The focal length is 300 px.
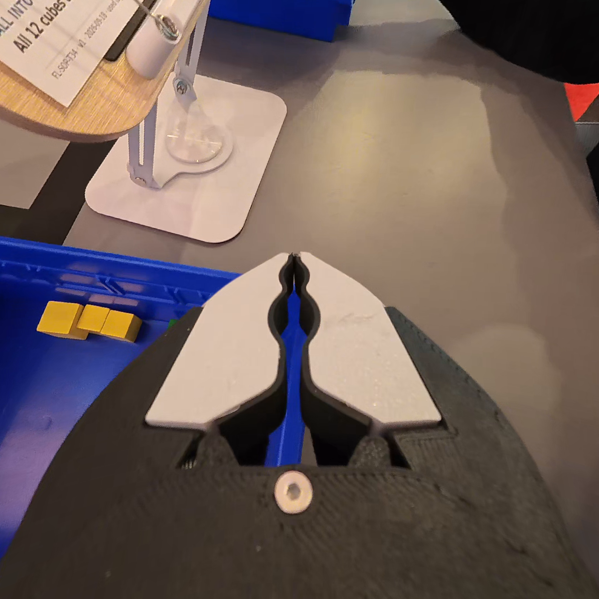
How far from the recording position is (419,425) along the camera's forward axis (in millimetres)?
65

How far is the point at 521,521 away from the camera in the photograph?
0.052m

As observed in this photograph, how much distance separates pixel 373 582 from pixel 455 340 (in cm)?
28.6

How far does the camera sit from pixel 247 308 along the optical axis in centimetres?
9.4

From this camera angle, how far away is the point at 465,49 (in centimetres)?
44.1

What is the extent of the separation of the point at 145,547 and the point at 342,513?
29 mm

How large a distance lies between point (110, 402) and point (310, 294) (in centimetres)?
6.1

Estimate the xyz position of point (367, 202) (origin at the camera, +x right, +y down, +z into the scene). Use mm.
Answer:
(76, -110, 335)

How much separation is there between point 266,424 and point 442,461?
1.48 inches

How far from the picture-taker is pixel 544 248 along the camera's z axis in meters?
0.335

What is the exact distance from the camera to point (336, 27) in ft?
1.425

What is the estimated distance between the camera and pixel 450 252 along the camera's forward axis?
1.060 ft

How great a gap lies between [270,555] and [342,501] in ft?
0.042

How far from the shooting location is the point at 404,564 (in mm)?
44

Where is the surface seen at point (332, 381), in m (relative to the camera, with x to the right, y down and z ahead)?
(0.008, 0.019, 0.073)

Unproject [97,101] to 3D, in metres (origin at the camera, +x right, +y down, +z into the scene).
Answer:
(-0.095, -0.094, 0.136)

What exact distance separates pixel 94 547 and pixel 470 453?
0.064m

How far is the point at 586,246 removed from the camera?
1.114 ft
